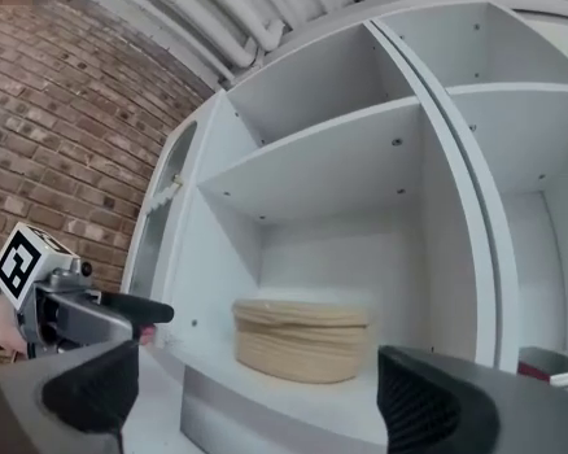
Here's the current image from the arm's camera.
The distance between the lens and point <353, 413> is 0.122 m.
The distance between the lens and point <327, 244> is 0.448 m.
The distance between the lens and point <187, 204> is 0.354 m.
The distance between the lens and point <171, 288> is 0.296 m.
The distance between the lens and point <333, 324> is 0.197 m.
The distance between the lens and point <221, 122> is 0.470 m.
